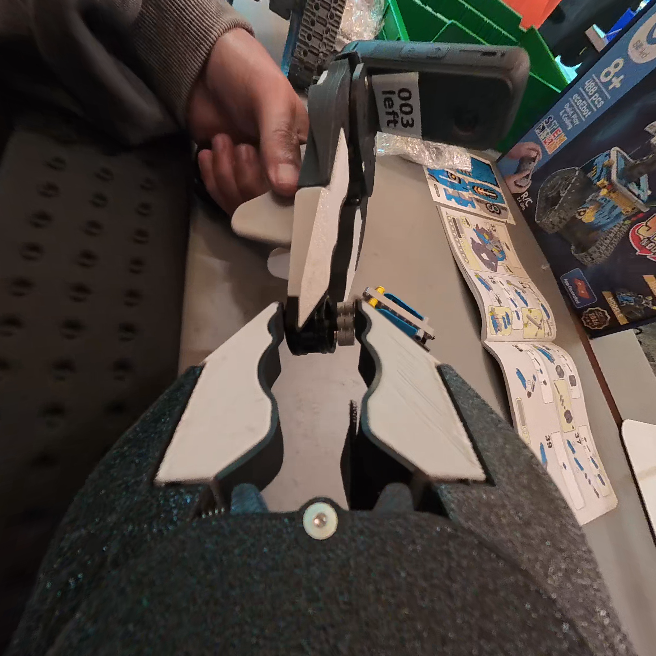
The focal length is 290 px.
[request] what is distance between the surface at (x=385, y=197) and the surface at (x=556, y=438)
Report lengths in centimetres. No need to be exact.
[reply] 32 centimetres
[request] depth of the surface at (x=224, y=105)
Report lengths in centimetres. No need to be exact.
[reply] 18 centimetres
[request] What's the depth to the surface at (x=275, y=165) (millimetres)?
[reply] 149 millimetres
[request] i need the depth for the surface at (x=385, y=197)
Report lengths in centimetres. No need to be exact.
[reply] 34 centimetres
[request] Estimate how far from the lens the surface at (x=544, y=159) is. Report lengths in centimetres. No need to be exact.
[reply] 44 centimetres
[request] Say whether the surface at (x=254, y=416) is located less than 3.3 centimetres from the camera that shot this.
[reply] no
